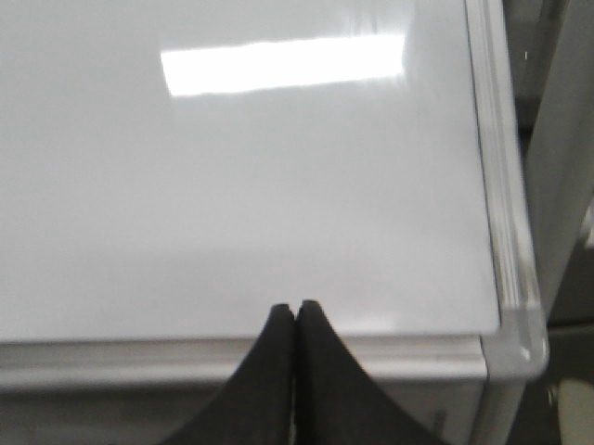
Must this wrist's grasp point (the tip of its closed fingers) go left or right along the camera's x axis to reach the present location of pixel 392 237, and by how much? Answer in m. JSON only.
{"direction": "right", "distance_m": 0.043}

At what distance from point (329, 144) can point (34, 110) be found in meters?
0.14

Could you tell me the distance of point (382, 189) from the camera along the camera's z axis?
0.22 meters

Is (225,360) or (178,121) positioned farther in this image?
(178,121)

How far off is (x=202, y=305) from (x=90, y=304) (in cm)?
4.9

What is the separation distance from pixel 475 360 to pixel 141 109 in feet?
0.63

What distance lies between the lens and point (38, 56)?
22.8 centimetres

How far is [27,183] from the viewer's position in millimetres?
215

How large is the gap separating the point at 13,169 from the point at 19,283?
0.05 m

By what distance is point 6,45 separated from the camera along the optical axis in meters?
0.23

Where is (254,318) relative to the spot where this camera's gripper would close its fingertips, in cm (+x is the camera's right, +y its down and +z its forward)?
(-2.1, 1.6, 8.8)

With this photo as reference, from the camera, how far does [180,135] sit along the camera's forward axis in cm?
22.4

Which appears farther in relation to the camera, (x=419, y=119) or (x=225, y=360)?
(x=419, y=119)

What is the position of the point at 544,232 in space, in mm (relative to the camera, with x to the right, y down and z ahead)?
(120, 10, 227)

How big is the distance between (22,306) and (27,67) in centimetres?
11.7

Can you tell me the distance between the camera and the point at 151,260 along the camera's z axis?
210 millimetres

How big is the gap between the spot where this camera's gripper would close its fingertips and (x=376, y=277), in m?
0.10

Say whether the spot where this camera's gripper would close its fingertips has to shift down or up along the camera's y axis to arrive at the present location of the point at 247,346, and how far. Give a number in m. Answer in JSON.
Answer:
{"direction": "down", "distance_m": 0.028}

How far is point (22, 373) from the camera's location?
19.6 cm

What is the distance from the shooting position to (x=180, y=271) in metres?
0.21

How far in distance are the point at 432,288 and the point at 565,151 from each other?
88 mm

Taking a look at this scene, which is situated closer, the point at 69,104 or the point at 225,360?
the point at 225,360

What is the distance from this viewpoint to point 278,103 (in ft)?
0.75

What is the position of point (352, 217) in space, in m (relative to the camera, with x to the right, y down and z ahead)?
(0.025, 0.002, 0.218)

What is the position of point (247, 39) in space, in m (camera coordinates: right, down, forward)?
(-0.027, -0.089, 0.235)
